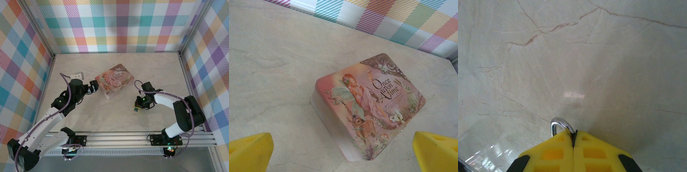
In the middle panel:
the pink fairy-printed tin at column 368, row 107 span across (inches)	7.0
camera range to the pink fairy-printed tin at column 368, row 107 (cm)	28.8
